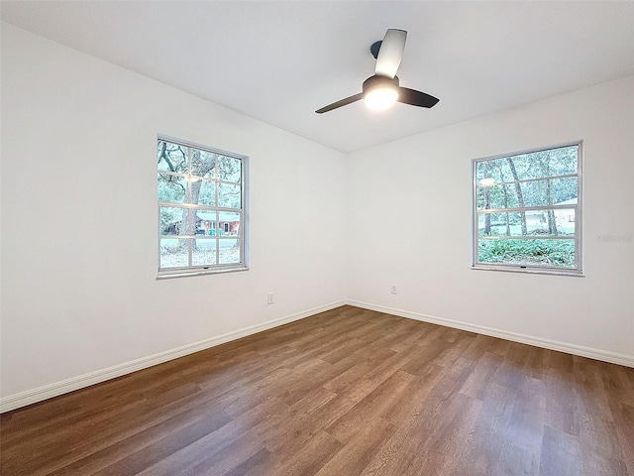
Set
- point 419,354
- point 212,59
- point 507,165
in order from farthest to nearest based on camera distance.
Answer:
1. point 507,165
2. point 419,354
3. point 212,59

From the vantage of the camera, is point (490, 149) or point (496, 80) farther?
point (490, 149)

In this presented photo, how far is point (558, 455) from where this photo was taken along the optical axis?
56.9 inches

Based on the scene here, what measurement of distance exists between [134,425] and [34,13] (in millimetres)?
2697

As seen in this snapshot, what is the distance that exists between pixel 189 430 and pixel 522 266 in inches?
138

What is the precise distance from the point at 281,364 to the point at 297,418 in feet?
2.55

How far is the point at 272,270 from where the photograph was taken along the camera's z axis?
351cm

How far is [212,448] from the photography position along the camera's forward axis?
4.89 feet

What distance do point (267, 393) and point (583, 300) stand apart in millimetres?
3093

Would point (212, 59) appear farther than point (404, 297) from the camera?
No

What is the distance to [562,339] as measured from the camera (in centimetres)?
275

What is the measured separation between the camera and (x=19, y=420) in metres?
1.72

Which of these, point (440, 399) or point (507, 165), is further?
point (507, 165)

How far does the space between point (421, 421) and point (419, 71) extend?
2.69 meters

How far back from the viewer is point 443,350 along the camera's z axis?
9.11 feet

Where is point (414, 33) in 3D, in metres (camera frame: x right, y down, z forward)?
(0.69, -1.44, 1.90)

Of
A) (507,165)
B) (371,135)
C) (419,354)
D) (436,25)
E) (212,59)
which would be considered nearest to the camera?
(436,25)

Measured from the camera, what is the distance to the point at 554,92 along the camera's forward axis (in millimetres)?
2699

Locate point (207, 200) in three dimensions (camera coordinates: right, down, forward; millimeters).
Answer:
(-1205, -409, 2973)

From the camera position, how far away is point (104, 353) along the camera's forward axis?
7.23ft

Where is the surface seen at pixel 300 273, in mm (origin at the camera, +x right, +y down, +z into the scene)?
(-234, 503, 3865)

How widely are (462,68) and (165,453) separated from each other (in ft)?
11.3

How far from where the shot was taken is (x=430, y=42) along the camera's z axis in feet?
6.52
